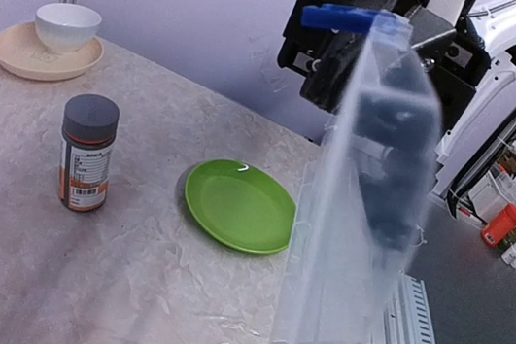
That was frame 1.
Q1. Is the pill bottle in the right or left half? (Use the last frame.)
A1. Left

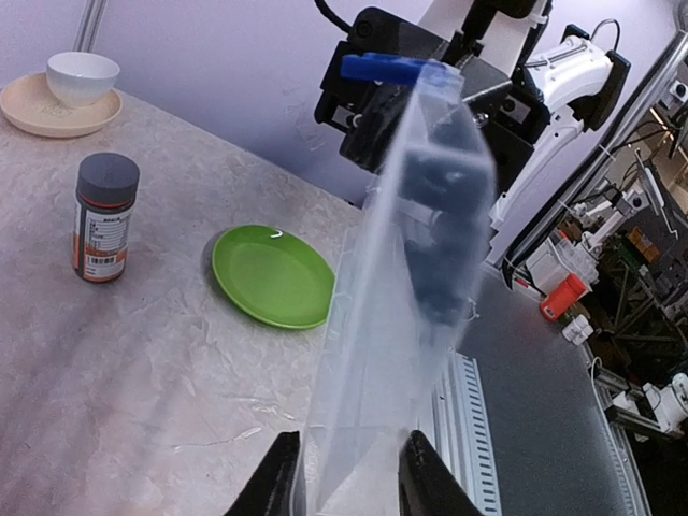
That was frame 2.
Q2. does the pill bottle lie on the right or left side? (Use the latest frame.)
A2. Left

